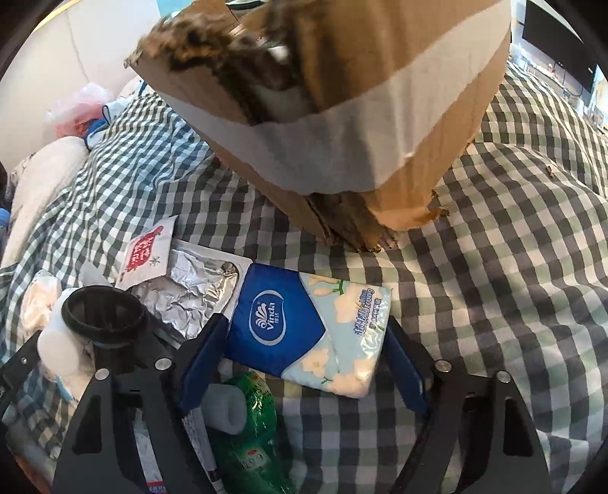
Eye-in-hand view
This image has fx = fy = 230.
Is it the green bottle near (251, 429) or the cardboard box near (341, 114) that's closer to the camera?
the cardboard box
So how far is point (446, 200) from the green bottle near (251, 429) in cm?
16.8cm
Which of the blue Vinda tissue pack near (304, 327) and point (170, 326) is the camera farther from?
point (170, 326)
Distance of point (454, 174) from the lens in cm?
13.2cm
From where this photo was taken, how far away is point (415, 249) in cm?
12.7cm
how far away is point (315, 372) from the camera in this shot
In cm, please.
9.2cm
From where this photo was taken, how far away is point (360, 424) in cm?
8.7cm
